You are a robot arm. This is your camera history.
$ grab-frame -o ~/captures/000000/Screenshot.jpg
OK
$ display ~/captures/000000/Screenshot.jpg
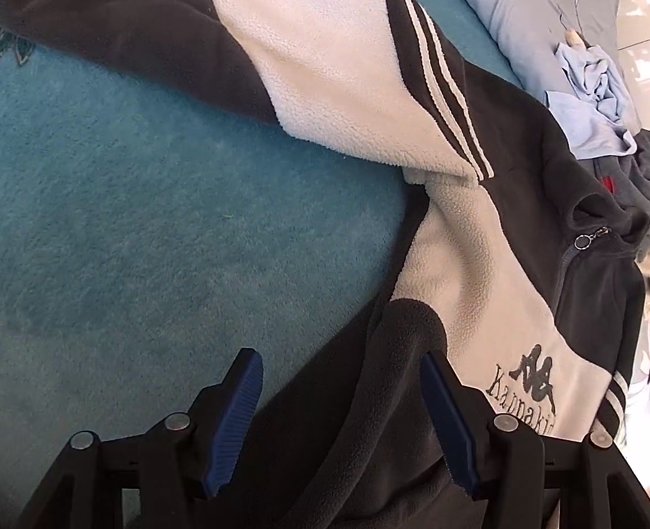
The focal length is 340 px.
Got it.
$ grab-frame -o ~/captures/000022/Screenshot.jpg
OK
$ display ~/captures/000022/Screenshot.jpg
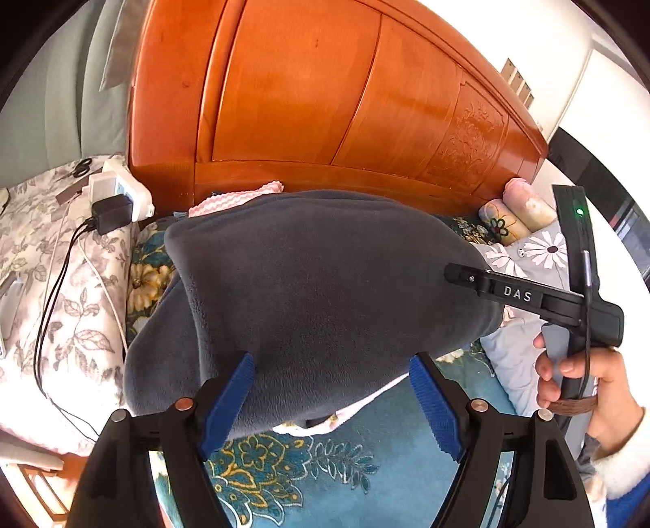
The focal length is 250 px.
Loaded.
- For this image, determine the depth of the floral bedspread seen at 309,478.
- about 0.237 metres
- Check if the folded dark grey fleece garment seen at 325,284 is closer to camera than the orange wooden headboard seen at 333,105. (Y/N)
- Y
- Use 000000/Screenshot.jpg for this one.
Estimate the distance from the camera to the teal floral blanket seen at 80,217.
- about 0.115 metres
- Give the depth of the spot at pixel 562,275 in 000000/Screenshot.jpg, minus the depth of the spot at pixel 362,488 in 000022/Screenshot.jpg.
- 0.043 metres
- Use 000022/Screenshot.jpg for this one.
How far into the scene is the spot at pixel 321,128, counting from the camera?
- about 0.427 metres
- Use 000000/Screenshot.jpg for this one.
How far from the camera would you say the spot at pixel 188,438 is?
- about 0.070 metres
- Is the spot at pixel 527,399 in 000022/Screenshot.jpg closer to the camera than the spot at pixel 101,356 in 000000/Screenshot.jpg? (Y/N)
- N
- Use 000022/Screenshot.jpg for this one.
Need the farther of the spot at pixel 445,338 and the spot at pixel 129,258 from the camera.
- the spot at pixel 129,258
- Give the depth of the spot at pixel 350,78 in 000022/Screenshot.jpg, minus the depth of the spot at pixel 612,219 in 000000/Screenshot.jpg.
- 0.101 metres
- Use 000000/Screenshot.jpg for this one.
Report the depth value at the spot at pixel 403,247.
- about 0.197 metres
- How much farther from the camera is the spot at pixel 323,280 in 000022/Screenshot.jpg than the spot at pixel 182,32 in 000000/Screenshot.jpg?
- 0.057 metres
